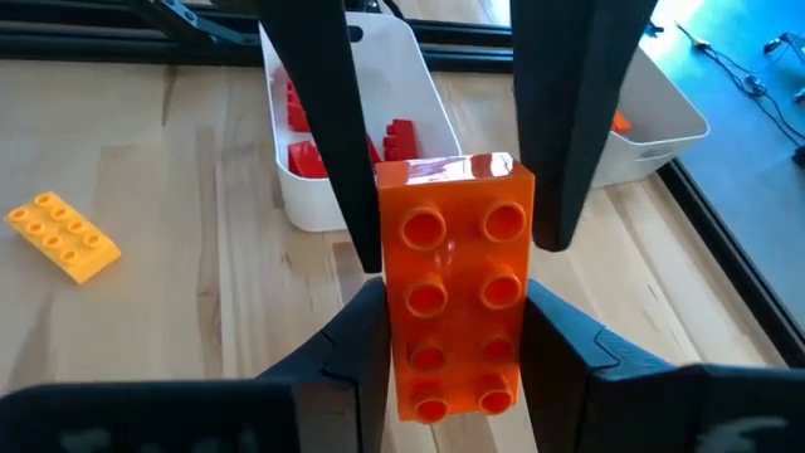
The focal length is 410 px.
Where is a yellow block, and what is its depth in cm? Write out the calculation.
Position in the image: (82, 251)
Opposite edges: (26, 205), (102, 267)
Apparent span = √((102 - 26)² + (267 - 205)²) = 98 px
Real span ≈ 6.6 cm
Distance from the camera = focal length · real span / apparent span = 410 · 6.6 / 98 = 27.6 cm
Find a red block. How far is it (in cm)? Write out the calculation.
Position in the image: (400, 136)
Opposite edges: (384, 140), (415, 140)
Apparent span = 415 - 384 = 31 px
Real span ≈ 3.0 cm
Distance from the camera = focal length · real span / apparent span = 410 · 3.0 / 31 = 39.7 cm
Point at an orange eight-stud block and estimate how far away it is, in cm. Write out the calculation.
Position in the image: (457, 200)
Opposite edges: (388, 294), (526, 282)
Apparent span = √((526 - 388)² + (294 - 282)²) = 139 px
Real span ≈ 3.0 cm
Distance from the camera = focal length · real span / apparent span = 410 · 3.0 / 139 = 8.8 cm
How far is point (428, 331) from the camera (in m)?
0.092
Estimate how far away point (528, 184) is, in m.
0.081
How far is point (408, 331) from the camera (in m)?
0.092
